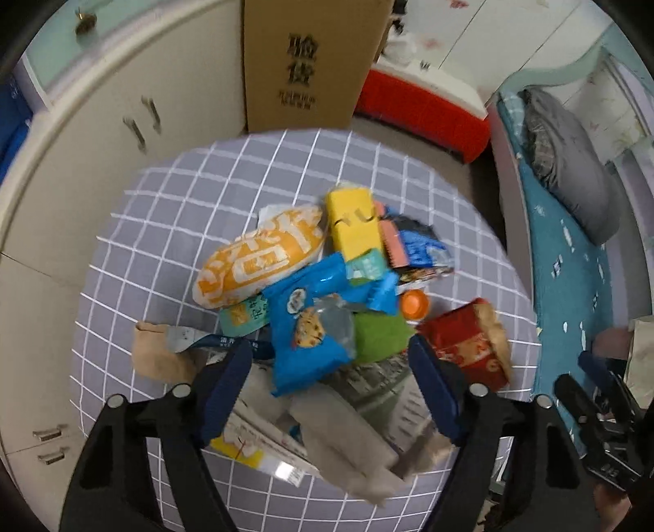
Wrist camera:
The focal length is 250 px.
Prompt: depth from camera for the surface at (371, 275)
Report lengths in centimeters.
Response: 19.4 centimeters.

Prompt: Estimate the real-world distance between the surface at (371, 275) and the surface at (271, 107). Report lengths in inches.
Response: 38.6 inches.

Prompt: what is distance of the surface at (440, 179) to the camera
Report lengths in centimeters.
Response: 29.2 centimeters.

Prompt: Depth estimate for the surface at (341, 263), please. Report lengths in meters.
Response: 0.179 meters.

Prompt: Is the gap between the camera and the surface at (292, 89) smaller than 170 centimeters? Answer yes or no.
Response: Yes.

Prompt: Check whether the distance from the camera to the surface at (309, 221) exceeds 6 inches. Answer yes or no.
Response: Yes.

